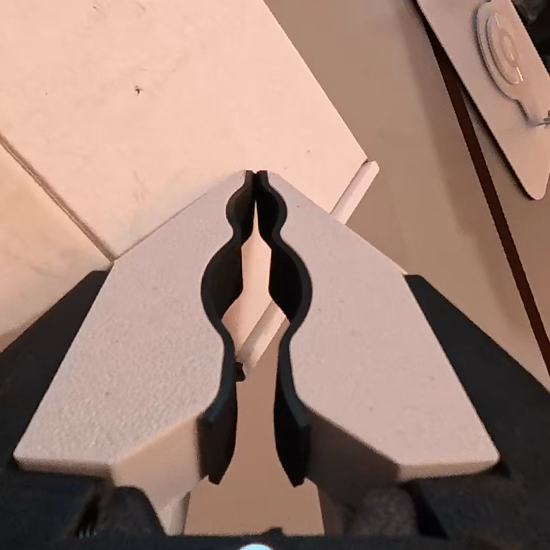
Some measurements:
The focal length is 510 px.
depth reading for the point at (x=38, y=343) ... 8 cm
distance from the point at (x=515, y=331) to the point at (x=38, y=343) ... 36 cm
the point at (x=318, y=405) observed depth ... 7 cm
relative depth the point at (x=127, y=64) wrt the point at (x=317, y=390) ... 5 cm
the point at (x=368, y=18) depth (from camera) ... 31 cm
